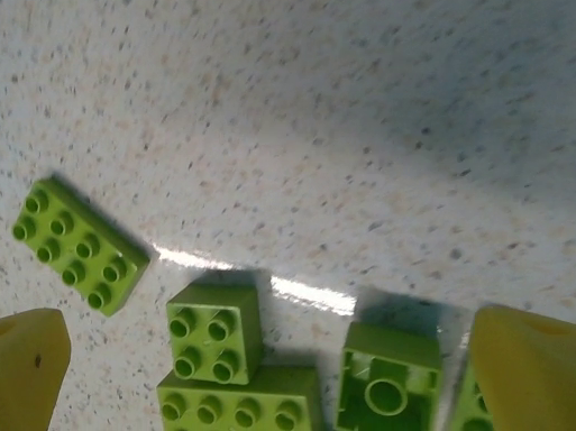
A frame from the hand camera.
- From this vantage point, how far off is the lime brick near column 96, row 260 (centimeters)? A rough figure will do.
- 19 cm.
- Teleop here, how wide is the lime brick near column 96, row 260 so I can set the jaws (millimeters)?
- 33 mm.
